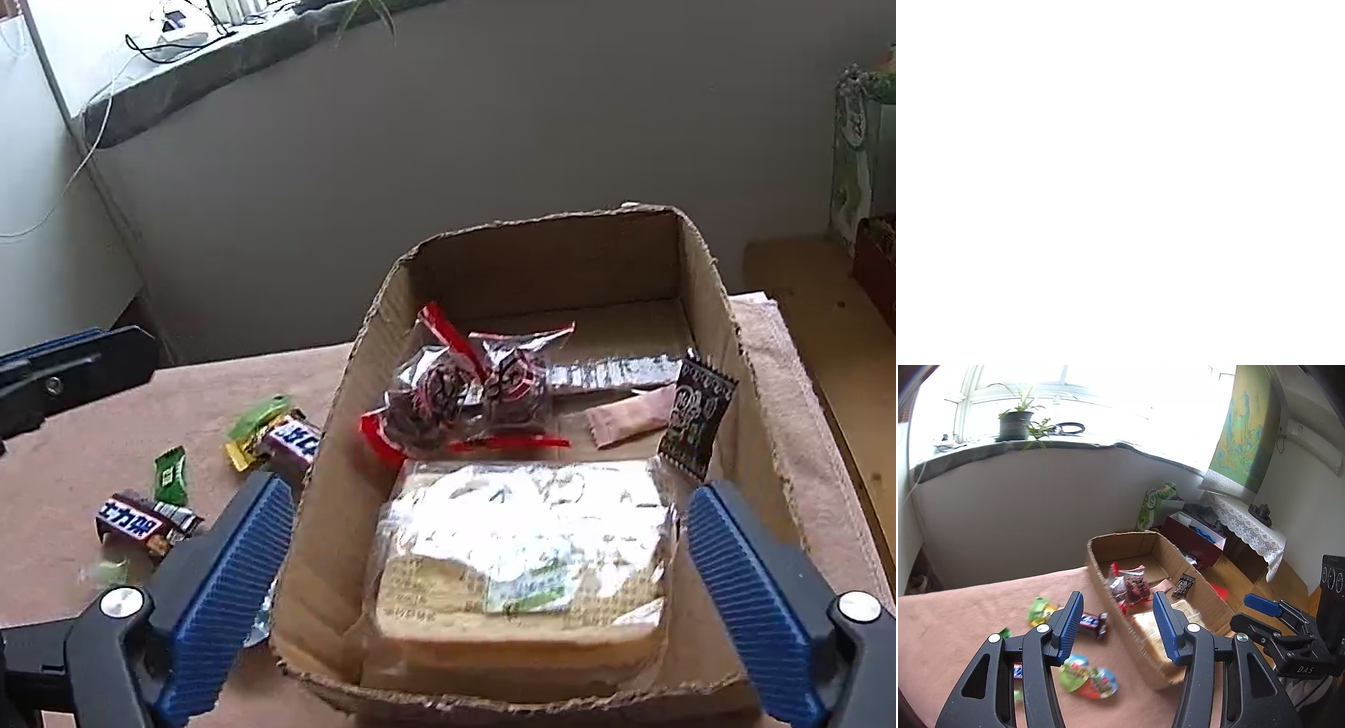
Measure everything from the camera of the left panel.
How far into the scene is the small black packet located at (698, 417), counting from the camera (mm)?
234 mm
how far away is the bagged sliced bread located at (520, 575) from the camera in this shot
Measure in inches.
7.8 in
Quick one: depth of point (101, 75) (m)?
0.790 m
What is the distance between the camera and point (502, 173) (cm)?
74.3 cm
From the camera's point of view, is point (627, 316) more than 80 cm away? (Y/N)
N
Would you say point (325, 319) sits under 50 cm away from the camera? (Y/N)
N
